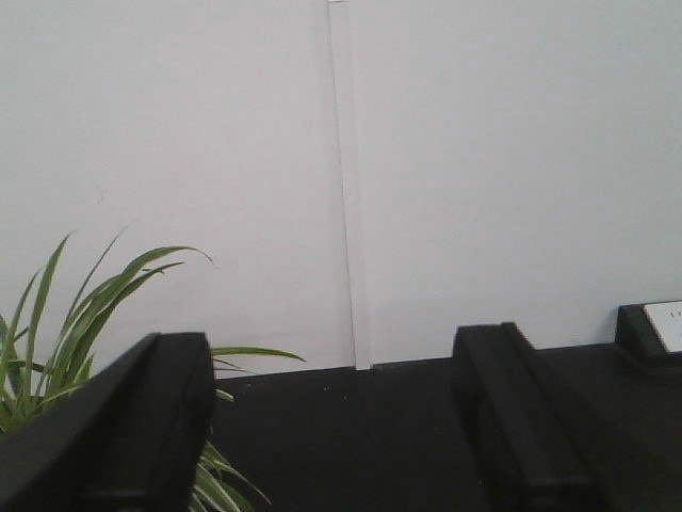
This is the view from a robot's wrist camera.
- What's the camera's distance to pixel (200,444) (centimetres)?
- 10.7 cm
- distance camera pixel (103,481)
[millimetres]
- 75 mm
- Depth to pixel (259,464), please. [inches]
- 26.7 in
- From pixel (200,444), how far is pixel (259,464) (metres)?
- 0.628 m
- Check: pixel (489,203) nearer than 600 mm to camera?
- no
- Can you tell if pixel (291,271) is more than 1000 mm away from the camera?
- no
